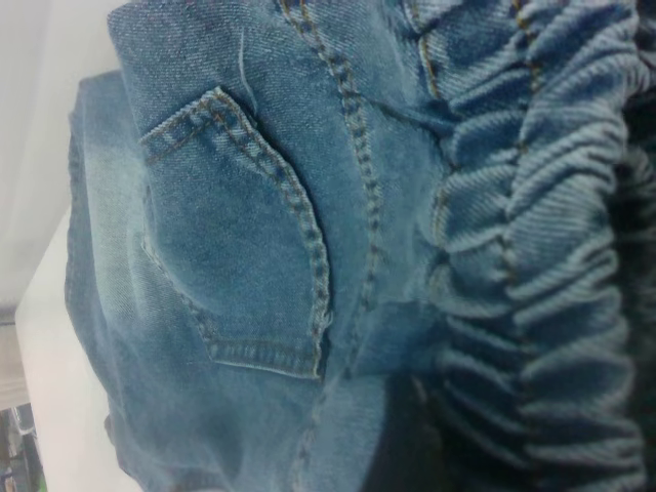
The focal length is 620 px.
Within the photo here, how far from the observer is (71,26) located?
44.2cm

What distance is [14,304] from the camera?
107.2cm

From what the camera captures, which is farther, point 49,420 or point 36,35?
point 49,420

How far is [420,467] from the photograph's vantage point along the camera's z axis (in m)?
0.092

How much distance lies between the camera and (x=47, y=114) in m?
0.544

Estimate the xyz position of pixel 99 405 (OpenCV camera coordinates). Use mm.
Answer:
(-216, 149, 610)

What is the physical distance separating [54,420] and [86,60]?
53.2 centimetres

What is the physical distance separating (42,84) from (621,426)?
504 millimetres

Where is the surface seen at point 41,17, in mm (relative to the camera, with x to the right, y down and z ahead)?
(-192, -160, 430)

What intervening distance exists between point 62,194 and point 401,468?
69.4cm

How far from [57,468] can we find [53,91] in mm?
552

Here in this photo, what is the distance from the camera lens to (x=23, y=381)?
3.600 ft

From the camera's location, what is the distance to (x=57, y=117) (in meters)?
0.552

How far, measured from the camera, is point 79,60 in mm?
482

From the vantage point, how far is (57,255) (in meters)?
0.685

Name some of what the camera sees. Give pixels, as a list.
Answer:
- ruched elastic (552,255)
